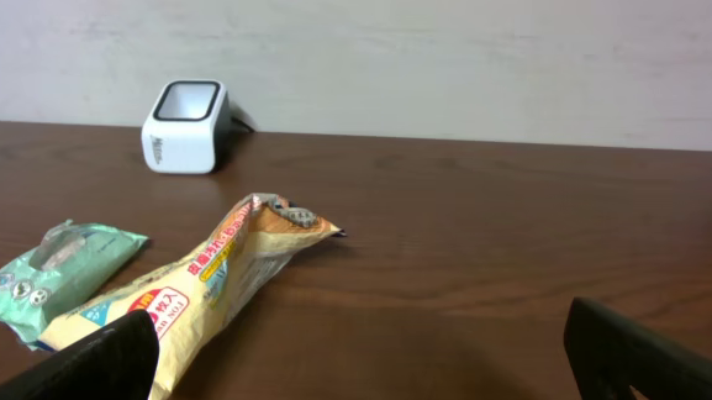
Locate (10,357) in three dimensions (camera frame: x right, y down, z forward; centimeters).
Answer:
(-24.0, 10.9, 27.4)

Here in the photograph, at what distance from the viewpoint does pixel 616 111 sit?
0.57 metres

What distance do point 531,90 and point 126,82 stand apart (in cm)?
59.2

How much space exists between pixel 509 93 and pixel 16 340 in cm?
59.7

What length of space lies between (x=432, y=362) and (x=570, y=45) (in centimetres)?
46.8

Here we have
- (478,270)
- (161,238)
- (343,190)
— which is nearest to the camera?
(478,270)

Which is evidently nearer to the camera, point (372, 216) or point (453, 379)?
point (453, 379)

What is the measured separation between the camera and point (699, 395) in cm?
6.0

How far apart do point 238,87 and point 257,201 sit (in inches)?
13.70

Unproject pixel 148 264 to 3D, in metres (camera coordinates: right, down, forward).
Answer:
(-0.186, 0.058, 0.356)

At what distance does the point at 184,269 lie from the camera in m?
0.25

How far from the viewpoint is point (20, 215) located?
0.42 metres

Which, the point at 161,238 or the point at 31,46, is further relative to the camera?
the point at 31,46

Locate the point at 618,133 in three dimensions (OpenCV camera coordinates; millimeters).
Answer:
(387, -97, 587)

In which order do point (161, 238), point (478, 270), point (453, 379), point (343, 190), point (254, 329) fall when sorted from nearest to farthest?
point (453, 379) → point (254, 329) → point (478, 270) → point (161, 238) → point (343, 190)

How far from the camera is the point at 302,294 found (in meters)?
0.33

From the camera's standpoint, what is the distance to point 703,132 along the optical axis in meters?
0.58

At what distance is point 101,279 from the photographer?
325 millimetres

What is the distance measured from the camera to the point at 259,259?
0.31m

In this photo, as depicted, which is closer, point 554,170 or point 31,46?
point 554,170

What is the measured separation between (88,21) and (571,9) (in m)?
0.65

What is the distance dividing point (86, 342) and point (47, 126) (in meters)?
0.71

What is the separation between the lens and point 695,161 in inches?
22.26
